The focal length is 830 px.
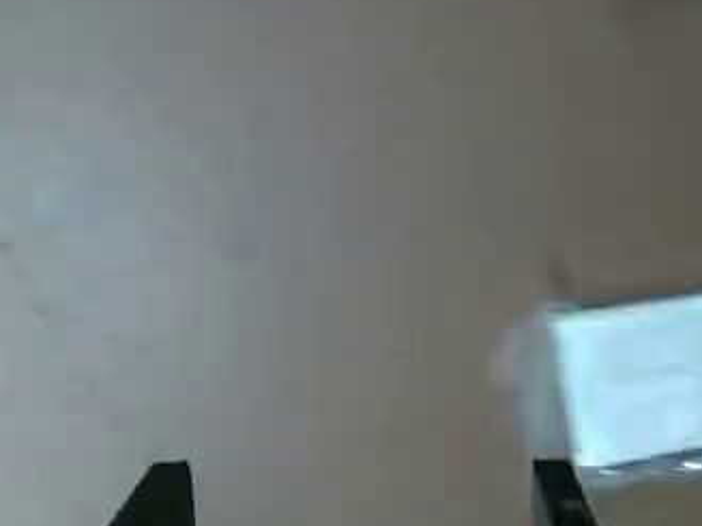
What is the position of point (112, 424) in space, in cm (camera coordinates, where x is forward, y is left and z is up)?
(33.9, 9.3, -6.2)

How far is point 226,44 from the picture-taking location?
0.826 feet

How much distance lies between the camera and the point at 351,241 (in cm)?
28.1

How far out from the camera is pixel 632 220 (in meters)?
0.263

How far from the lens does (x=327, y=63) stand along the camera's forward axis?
9.86 inches

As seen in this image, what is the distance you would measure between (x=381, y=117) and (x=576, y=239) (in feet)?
0.249

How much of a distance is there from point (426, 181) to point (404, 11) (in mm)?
55

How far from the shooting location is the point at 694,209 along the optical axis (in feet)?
0.844

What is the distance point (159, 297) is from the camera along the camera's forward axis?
0.304 metres

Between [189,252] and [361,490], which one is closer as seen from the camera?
[189,252]

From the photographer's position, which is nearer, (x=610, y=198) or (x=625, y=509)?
(x=610, y=198)

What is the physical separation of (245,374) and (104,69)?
0.122 meters

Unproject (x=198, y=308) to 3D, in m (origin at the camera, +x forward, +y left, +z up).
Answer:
(0.304, 0.054, -0.015)

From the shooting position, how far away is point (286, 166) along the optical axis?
0.270 metres

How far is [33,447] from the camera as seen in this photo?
352 millimetres

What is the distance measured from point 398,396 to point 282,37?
5.47 inches

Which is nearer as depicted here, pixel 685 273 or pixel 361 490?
pixel 685 273

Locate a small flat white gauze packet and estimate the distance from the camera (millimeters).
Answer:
(700, 372), 287 millimeters
